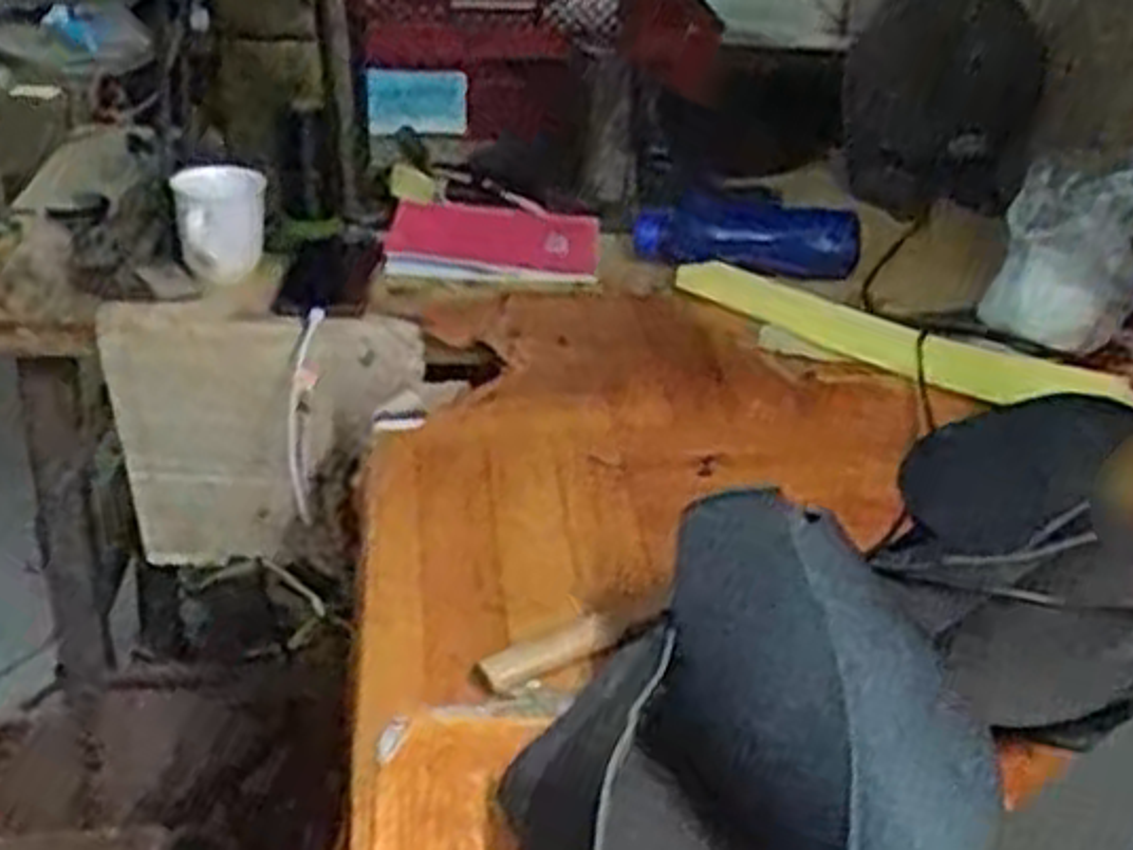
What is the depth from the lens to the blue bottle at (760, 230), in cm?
136.6
